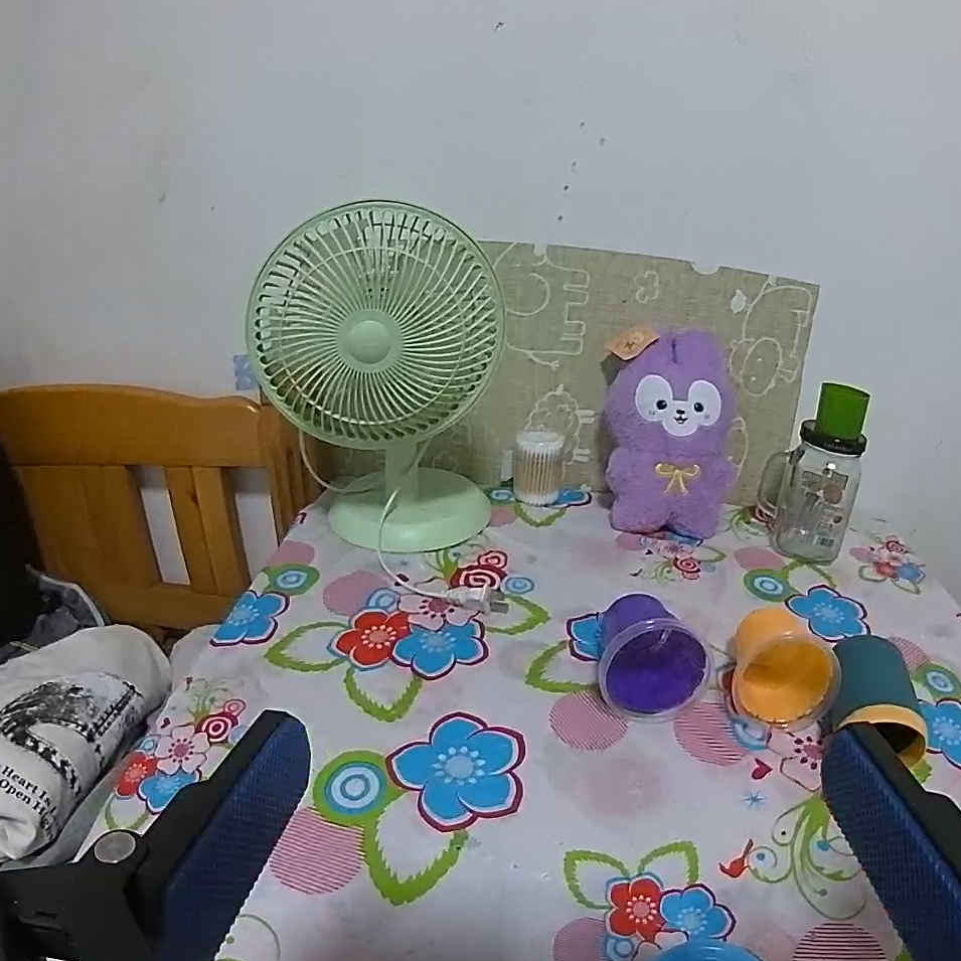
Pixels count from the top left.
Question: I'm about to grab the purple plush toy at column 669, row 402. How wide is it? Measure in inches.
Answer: 4.8 inches

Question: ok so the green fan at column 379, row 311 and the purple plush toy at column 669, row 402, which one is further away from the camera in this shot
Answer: the purple plush toy

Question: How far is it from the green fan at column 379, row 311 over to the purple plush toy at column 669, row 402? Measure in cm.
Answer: 31.3 centimetres

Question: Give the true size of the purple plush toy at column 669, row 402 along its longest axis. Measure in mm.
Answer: 209 millimetres

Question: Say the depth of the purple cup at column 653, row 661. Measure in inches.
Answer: 17.5 inches

